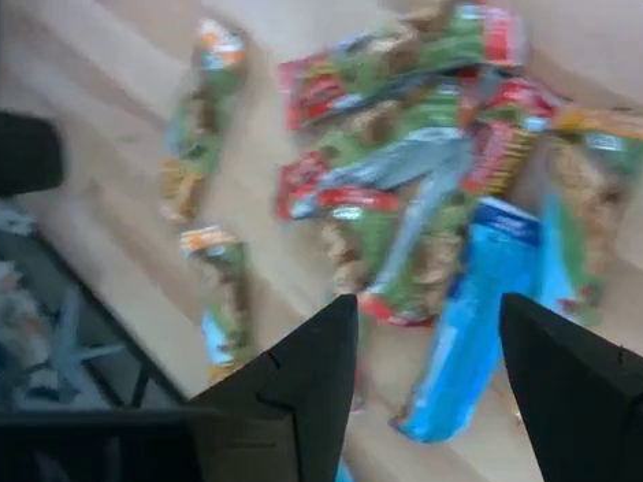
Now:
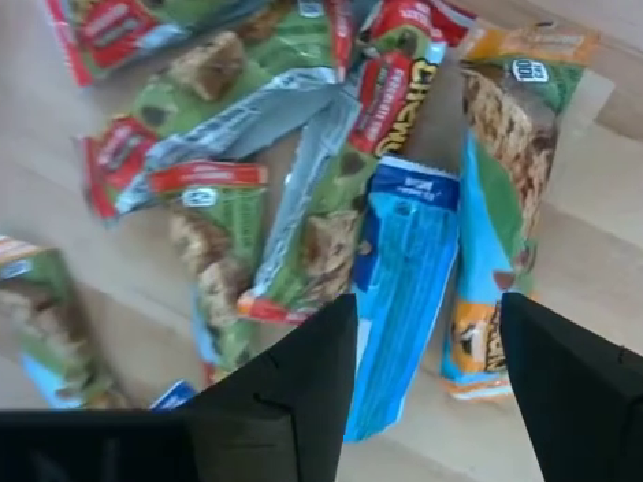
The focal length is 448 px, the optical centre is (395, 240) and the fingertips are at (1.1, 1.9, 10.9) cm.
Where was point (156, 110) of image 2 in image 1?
[331, 149]
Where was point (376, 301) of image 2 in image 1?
[463, 312]
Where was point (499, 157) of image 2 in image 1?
[571, 205]
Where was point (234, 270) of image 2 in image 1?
[362, 272]
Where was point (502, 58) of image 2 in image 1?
[584, 130]
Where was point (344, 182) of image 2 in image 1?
[450, 211]
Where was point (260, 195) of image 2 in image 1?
[392, 218]
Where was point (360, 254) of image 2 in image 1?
[457, 272]
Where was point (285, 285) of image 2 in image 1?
[395, 289]
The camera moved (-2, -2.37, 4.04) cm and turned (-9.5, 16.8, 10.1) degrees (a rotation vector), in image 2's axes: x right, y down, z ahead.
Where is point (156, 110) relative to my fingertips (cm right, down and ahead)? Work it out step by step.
Match in image 1: (331, 149)
Lens distortion: small
Without the rotation = (331, 149) rotated by (9.5, -16.8, -10.1) degrees = (155, 82)
Shift in y = 82 - 110 = -28 px
Pixels from centre = 82 - 240 = -158 px
Depth = (focal length * move down - pixels from centre * move ahead) / shift = (448 * (-2.37) - (-158) * 4.04) / (-28) = (-1061.76 - (-638.32)) / (-28) = -423.44 / (-28) = 15.1 cm
Right of the camera = (x - centre x) * depth / focal length = (156 - 395) * 15.1 / 448 = -8.1 cm
Down from the camera = (y - centre y) * depth / focal length = (110 - 240) * 15.1 / 448 = -4.4 cm
From the fingertips = (right, down, depth) - fingertips = (-8.1, -4.4, 15.1) - (1.1, 1.9, 10.9) = (-9.2, -6.3, 4.2) cm
Between the fingers? no
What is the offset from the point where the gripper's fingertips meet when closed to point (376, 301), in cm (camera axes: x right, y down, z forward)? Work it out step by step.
Match in image 1: (463, 312)
Lens distortion: small
Without the rotation = (463, 312) rotated by (9.5, -16.8, -10.1) degrees = (336, 236)
Shift in y = 236 - 301 = -65 px
Pixels from centre = 236 - 240 = -4 px
Depth = (focal length * move down - pixels from centre * move ahead) / shift = (448 * (-2.37) - (-4) * 4.04) / (-65) = (-1061.76 - (-16.16)) / (-65) = -1045.6 / (-65) = 16.1 cm
Right of the camera = (x - centre x) * depth / focal length = (376 - 395) * 16.1 / 448 = -0.7 cm
Down from the camera = (y - centre y) * depth / focal length = (301 - 240) * 16.1 / 448 = 2.2 cm
From the fingertips = (right, down, depth) - fingertips = (-0.7, 2.2, 16.1) - (1.1, 1.9, 10.9) = (-1.8, 0.3, 5.2) cm
Between the fingers? no
